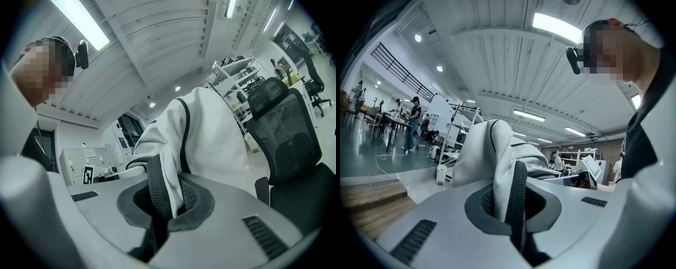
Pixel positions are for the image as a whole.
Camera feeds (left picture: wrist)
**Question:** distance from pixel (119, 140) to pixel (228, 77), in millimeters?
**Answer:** Looks like 3871 mm.

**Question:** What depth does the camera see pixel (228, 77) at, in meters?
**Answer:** Roughly 1.166 m.

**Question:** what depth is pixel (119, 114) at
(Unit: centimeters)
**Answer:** About 211.3 cm from the camera.

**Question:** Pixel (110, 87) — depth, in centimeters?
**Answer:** About 146.3 cm from the camera.

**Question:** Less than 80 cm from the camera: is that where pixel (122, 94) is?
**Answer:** no

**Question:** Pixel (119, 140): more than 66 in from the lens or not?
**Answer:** yes

